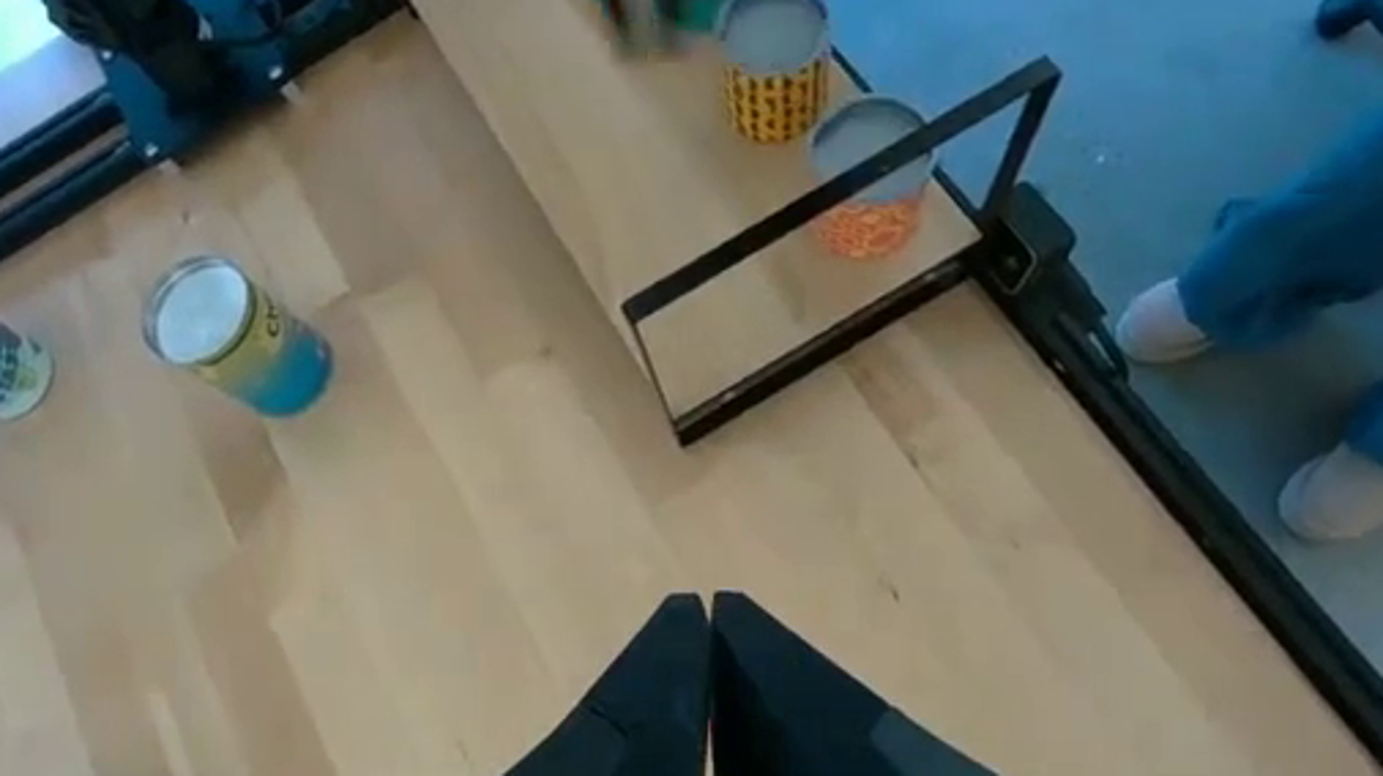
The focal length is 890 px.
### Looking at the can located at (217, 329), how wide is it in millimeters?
61mm

